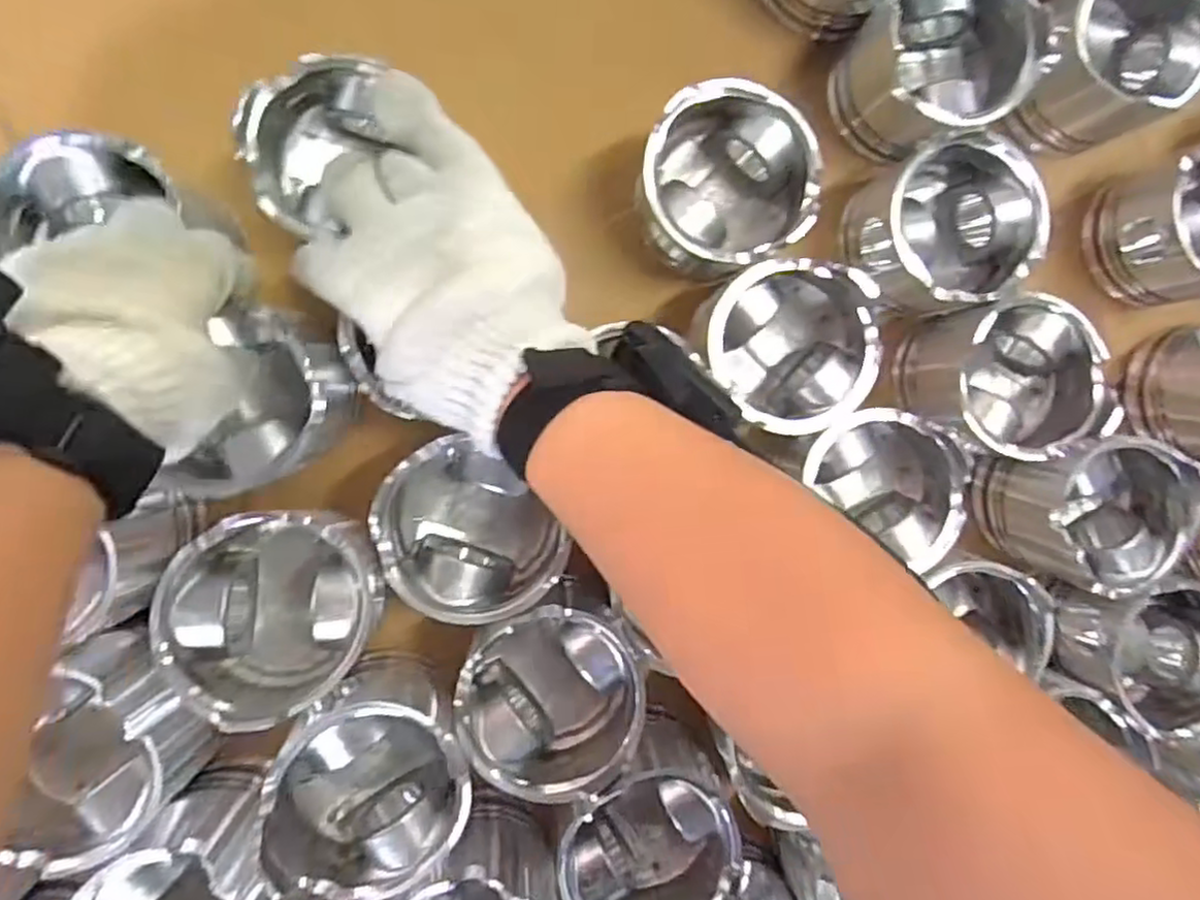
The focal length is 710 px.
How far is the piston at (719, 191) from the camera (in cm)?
39.3
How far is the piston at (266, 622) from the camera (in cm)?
34.4
